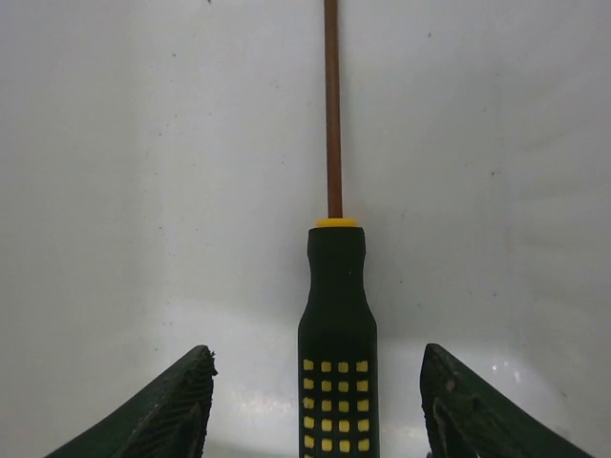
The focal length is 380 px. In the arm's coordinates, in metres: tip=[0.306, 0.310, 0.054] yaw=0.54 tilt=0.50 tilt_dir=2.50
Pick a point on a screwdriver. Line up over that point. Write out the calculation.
Screwdriver: at (338, 328)
Going straight down, the gripper lands at: (327, 348)
Error right in the picture ≈ 0.004 m
Error up in the picture ≈ 0.006 m
Picture right, in the arm's axes = (cos(yaw), sin(yaw)) = (cos(0.54), sin(0.54)) = (0.858, 0.514)
Picture up, in the arm's axes = (-sin(yaw), cos(yaw)) = (-0.514, 0.858)
Move = error right × picture right + error up × picture up = 0.004 × (0.858, 0.514) + 0.006 × (-0.514, 0.858) = (0.000, 0.007) m
Target = tip + move = (0.306, 0.310) + (0.000, 0.007) = (0.306, 0.317) m
Length of the move = √(0.000² + 0.007²) = 0.007 m
Lined up to begin with (within 0.02 m)? 0.007 < 0.02, so yes
